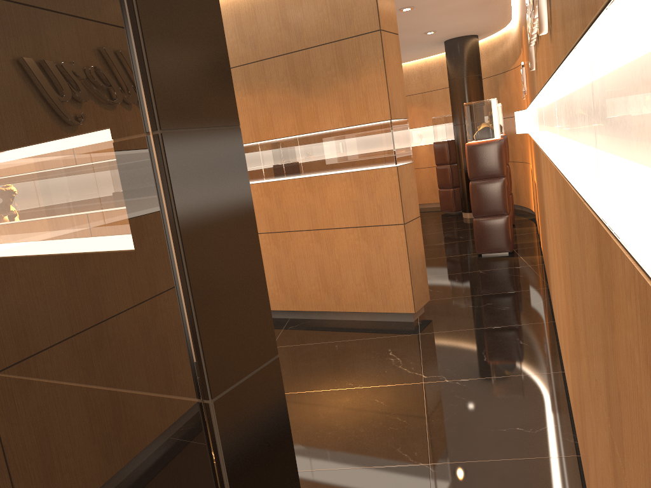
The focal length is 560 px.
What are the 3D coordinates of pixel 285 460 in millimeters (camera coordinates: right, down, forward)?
(-157, 841, 2191)

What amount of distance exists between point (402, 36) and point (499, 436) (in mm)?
7624

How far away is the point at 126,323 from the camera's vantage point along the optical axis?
1535 mm

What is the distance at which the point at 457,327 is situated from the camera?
16.1 feet

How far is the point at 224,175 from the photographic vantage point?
195 centimetres

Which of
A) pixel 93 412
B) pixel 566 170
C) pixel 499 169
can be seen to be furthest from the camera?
pixel 499 169

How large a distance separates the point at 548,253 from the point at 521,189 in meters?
6.35

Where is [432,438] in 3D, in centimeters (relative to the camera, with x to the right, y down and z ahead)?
(61, 110, 319)

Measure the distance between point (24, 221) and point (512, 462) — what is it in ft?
8.39

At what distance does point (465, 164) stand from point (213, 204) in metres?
9.29

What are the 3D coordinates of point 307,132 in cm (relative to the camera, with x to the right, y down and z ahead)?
(-17, -105, 529)

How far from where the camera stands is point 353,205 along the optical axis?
5.22 m

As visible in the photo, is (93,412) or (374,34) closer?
(93,412)

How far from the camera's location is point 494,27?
973 centimetres

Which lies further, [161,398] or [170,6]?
[170,6]

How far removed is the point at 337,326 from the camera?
5420 millimetres

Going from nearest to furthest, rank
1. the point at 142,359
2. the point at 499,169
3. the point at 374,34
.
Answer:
the point at 142,359
the point at 374,34
the point at 499,169

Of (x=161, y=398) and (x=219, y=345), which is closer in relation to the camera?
(x=161, y=398)

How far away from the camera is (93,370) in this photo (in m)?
1.41

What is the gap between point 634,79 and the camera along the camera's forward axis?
77cm

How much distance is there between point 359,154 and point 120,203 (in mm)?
3703

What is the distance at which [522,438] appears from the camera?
3.05 m

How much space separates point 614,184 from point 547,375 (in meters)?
3.07
